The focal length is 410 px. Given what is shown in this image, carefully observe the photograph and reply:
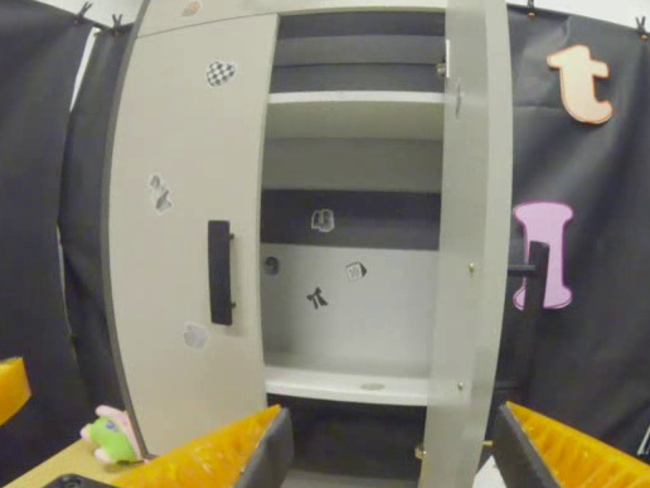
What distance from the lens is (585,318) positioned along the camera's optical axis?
0.947 m

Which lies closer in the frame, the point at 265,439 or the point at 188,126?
the point at 265,439

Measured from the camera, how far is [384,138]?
762 millimetres

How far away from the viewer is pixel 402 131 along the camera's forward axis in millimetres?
697

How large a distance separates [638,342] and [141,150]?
1.339m

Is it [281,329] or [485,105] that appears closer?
[485,105]

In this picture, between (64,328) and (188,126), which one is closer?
(188,126)

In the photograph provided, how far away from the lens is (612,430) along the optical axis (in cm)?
91.9

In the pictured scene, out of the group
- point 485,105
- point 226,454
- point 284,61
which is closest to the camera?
point 226,454

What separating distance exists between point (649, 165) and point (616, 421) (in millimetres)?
925

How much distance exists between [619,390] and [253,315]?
112.3 centimetres

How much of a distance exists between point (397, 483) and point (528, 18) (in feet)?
4.826

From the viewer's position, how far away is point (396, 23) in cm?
53.7

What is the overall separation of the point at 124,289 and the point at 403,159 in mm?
605

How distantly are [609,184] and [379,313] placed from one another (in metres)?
0.764

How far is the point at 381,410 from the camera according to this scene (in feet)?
2.734

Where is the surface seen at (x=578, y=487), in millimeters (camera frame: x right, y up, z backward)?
(65, -75, -74)

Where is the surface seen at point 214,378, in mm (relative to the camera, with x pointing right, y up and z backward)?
(-171, -225, -563)

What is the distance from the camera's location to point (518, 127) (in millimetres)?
970

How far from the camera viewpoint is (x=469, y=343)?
0.846 feet

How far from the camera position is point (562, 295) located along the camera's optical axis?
94.1 cm

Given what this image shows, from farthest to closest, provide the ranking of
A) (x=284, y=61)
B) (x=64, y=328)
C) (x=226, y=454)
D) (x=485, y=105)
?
1. (x=64, y=328)
2. (x=284, y=61)
3. (x=485, y=105)
4. (x=226, y=454)

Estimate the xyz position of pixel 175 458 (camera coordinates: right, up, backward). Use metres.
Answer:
(-0.050, -0.074, -0.104)
